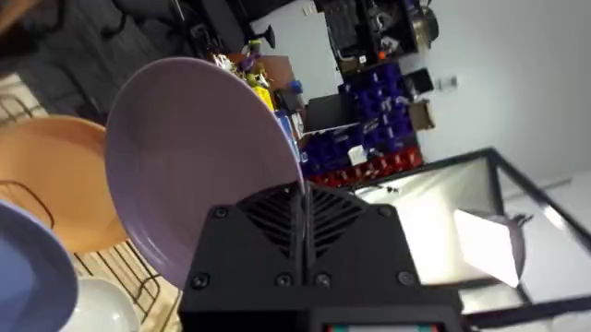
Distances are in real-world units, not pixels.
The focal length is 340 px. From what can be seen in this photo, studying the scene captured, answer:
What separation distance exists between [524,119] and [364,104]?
2.03 m

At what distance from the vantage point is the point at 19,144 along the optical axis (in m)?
0.36

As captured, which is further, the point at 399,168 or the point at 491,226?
the point at 399,168

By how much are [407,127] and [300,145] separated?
2.18m

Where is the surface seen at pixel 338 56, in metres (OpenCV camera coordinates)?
(0.460, -1.238, 3.992)

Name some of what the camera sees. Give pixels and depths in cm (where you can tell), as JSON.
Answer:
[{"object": "orange plate", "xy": [55, 180], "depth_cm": 39.3}, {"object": "blue plate", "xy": [32, 268], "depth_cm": 29.1}, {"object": "lavender plate", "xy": [199, 157]}]

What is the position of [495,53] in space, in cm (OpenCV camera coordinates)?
(233.2, -129.1, 401.4)

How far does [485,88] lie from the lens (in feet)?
13.65

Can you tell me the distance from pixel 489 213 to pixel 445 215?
0.31 metres

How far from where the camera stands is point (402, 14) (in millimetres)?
3820

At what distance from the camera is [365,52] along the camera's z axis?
12.917 ft

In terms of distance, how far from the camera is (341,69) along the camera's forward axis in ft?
13.23

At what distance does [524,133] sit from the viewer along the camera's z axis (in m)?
4.29

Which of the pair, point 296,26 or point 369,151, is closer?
point 296,26

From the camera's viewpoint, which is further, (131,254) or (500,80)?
(500,80)

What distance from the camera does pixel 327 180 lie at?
472.5 centimetres

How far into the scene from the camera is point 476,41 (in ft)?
13.11

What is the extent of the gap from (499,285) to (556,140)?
2851 millimetres
